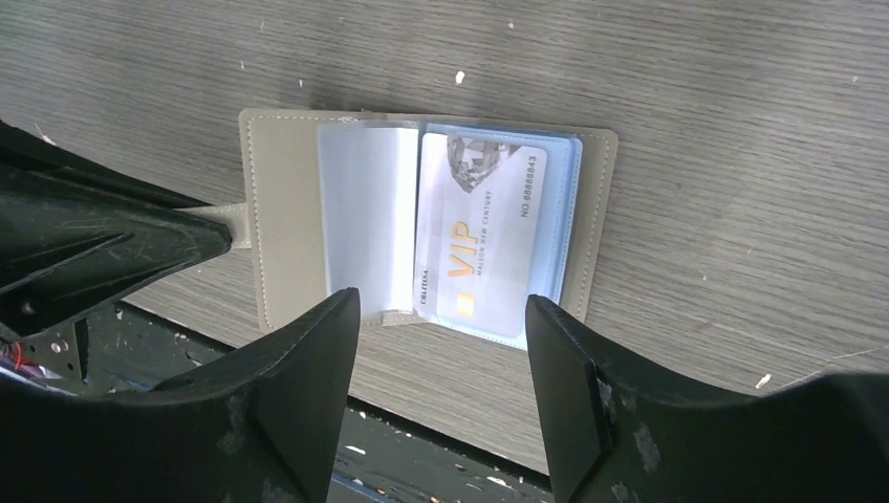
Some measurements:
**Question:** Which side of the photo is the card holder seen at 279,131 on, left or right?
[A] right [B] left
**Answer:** B

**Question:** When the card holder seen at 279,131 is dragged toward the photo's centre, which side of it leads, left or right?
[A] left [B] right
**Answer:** B

